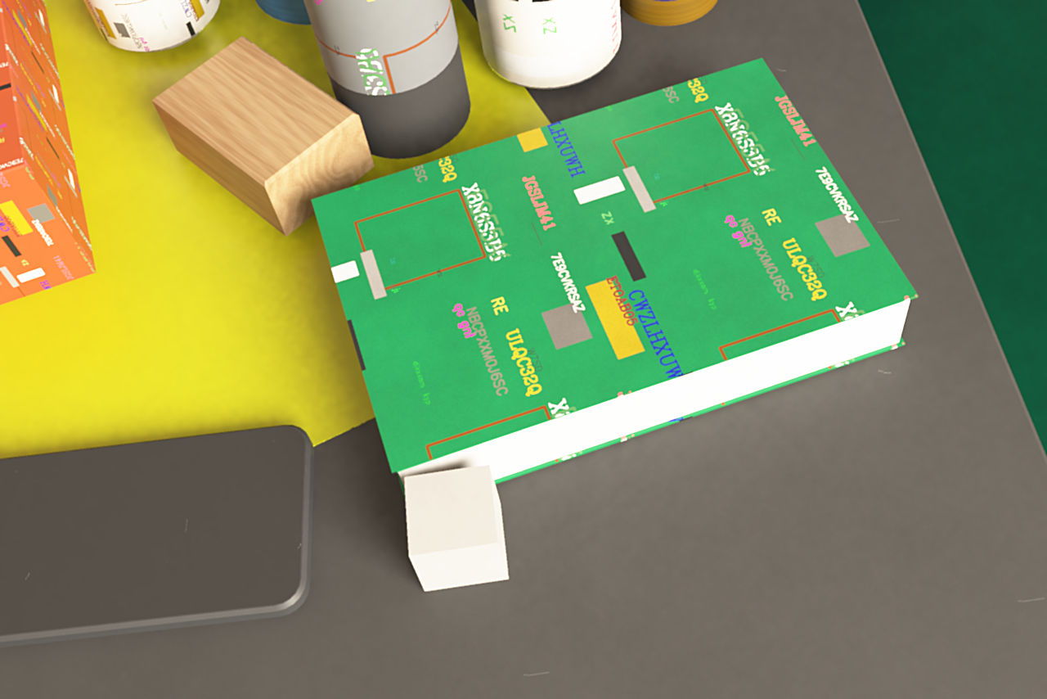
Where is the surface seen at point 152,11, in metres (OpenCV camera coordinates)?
(-0.179, -0.163, 0.581)

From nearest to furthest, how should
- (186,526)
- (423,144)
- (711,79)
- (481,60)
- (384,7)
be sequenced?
1. (186,526)
2. (384,7)
3. (711,79)
4. (423,144)
5. (481,60)

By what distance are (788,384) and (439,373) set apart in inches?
5.25

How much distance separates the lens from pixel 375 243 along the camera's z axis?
479 millimetres

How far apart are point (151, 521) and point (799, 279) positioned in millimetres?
257

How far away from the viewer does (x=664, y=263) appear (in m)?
0.458

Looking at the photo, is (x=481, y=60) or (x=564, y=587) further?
(x=481, y=60)

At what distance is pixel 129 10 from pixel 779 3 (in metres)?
0.312

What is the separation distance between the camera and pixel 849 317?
0.435 meters

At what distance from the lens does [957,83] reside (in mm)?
1517

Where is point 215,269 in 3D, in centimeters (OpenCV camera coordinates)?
(-13.4, -3.5, 52.2)

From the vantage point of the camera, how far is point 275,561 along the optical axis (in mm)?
431

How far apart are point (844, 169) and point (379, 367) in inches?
8.69

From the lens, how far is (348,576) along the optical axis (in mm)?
435

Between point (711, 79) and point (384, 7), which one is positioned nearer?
point (384, 7)

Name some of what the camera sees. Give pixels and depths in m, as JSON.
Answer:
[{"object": "block", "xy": [455, 528], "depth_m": 0.407}]

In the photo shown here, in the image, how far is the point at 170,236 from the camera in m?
0.536

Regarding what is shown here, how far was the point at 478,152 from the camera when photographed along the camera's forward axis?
19.69 inches
